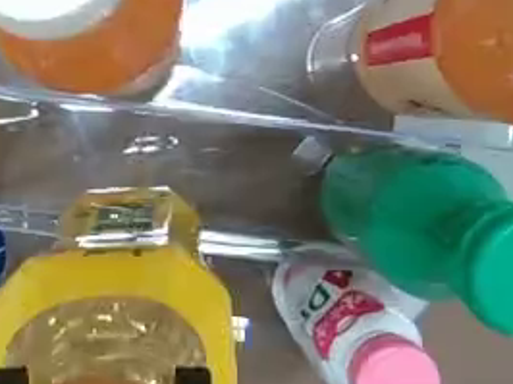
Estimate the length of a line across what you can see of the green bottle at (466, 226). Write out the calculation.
Actual size ≈ 5.6 cm
Opposite edges: (431, 297), (491, 176)
Size in the image = √((491 − 431)² + (297 − 176)²) = 135 px
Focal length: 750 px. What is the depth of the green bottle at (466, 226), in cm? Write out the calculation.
Distance = focal length × actual size / size in the image = 750 × 5.6 / 135 = 31.1 cm
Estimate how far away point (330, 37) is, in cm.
34.1
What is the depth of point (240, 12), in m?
0.342
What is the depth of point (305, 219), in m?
0.475
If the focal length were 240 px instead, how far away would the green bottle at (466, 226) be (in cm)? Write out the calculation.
Distance = focal length × actual size / size in the image = 240 × 5.6 / 135 = 10.0 cm
